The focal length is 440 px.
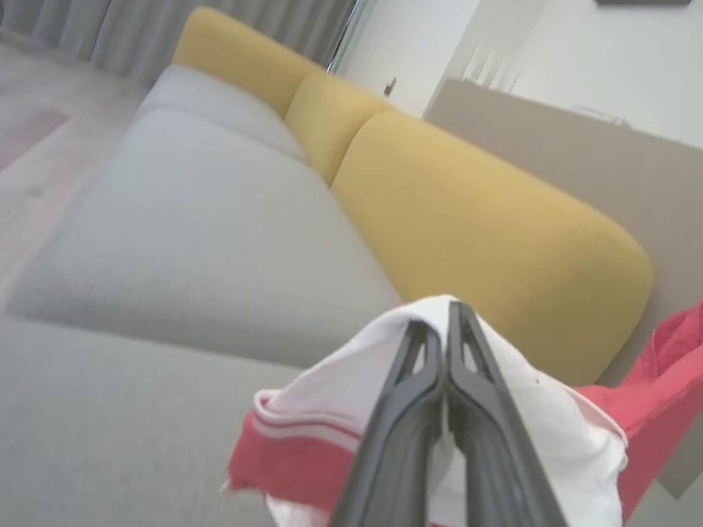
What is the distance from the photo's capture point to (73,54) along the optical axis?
10.545 ft

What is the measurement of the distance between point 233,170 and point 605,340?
2.904 ft

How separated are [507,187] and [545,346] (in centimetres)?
32.0

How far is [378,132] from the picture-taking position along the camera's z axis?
4.676ft

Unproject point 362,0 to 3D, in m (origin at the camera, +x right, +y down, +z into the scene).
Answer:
(0.085, -1.925, 3.320)

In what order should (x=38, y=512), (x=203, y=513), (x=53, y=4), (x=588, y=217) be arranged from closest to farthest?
1. (x=38, y=512)
2. (x=203, y=513)
3. (x=588, y=217)
4. (x=53, y=4)

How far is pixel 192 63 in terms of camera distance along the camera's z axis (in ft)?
8.746

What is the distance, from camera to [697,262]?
2.354ft

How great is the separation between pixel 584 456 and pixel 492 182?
801mm

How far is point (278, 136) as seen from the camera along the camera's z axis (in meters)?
1.894

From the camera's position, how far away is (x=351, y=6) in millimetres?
3450

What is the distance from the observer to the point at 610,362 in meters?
0.772

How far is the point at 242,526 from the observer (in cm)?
29.5

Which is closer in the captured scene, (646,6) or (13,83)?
(646,6)

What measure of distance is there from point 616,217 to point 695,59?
645 millimetres

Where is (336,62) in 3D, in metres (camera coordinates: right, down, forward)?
(-0.103, -1.500, 3.424)

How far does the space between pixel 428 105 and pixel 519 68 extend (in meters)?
0.430

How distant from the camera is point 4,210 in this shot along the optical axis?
125.1cm

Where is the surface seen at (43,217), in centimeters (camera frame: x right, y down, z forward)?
(-78.4, -11.8, 130.0)

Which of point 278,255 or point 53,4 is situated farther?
point 53,4

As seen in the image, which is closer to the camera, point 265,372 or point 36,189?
point 265,372

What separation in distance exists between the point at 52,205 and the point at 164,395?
121.5cm

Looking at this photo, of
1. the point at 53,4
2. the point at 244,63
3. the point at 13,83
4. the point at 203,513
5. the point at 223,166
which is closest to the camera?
the point at 203,513
